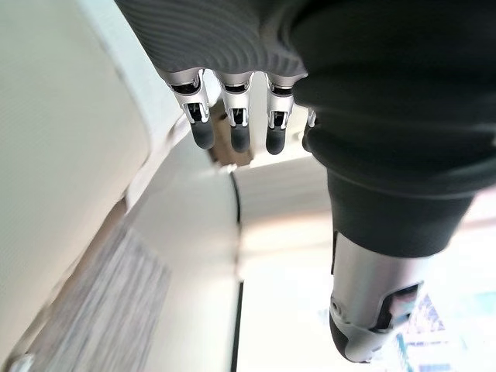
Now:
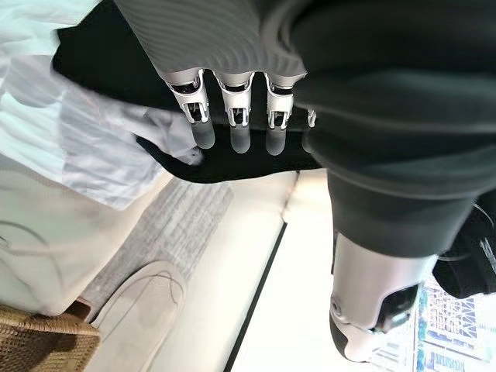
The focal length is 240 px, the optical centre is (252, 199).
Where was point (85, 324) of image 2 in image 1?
out of view
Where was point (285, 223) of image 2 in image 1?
[241, 283]
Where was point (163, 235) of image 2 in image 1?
[84, 358]
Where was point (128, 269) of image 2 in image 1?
out of view
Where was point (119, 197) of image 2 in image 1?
out of view
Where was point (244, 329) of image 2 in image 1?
out of view
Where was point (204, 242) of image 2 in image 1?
[146, 342]
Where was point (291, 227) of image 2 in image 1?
[248, 282]
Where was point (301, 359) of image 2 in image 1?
out of view
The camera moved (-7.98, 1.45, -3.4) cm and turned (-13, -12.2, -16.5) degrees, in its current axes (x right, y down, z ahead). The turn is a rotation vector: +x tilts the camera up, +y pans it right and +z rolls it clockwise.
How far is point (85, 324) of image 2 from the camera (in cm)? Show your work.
In image 1: out of view, so can't triangulate
Estimated depth ≈ 50.8 cm
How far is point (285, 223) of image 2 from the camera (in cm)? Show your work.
In image 1: (241, 283)
Lens distortion: small
With the camera's turn undone = (241, 283) rotated by (13, 12.2, 16.5) degrees = (276, 227)
Parallax in x = 276 − 285 = -9 px, too small to triangulate
Estimated depth ≈ 233.8 cm
